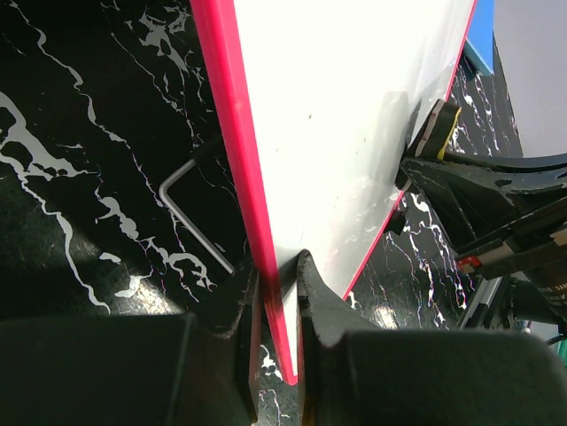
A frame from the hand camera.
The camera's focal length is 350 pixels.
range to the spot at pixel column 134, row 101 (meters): 0.20
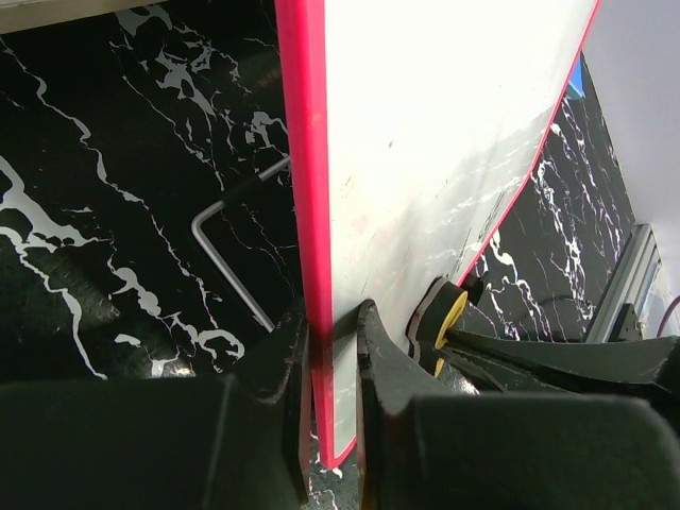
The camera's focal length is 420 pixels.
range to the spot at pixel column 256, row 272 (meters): 0.24
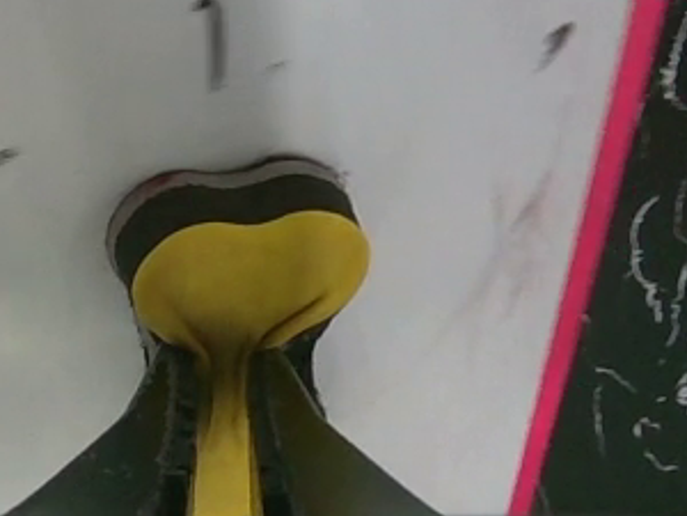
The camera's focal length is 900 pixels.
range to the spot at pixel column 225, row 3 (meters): 0.13
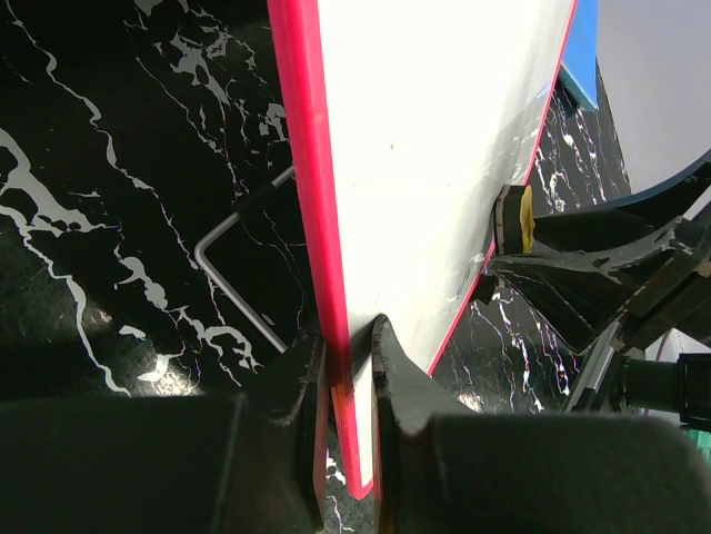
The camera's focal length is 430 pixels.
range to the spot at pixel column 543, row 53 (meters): 0.25
